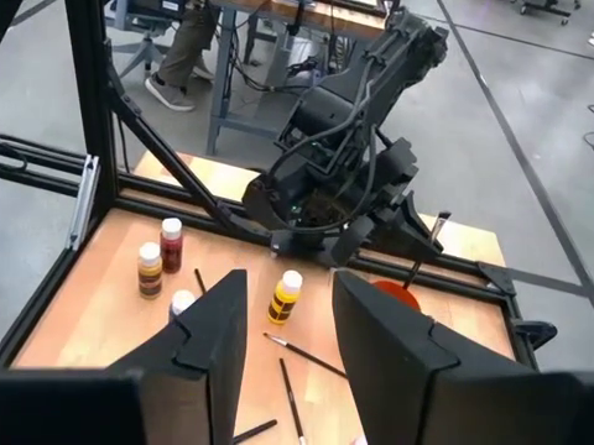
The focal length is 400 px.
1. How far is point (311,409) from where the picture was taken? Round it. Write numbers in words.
Two feet.
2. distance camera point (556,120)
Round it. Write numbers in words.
Twelve feet.
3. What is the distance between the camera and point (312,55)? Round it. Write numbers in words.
Nine feet.
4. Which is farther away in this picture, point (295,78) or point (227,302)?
Point (295,78).
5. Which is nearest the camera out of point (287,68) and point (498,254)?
Point (498,254).
